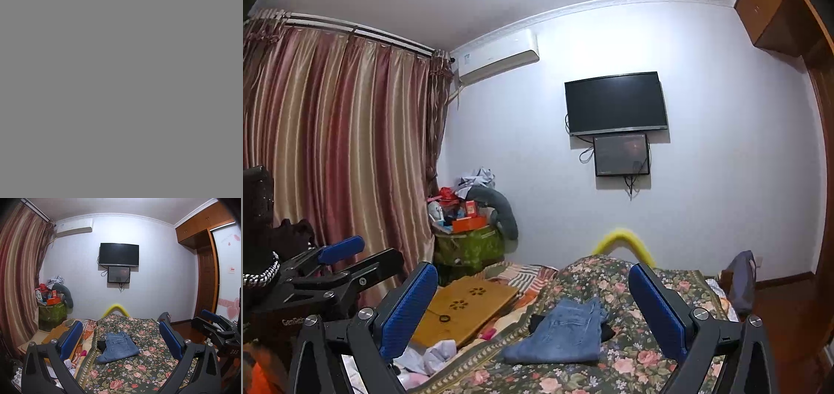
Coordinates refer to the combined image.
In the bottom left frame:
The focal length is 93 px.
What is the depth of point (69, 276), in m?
1.592
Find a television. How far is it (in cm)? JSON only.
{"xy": [118, 254], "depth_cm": 156.1}
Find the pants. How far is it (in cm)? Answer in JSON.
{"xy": [118, 346], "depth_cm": 55.4}
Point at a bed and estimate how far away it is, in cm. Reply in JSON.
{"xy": [150, 368], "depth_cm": 34.6}
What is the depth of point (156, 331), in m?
0.785
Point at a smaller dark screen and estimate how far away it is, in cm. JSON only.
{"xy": [118, 274], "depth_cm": 162.0}
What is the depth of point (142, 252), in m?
1.664
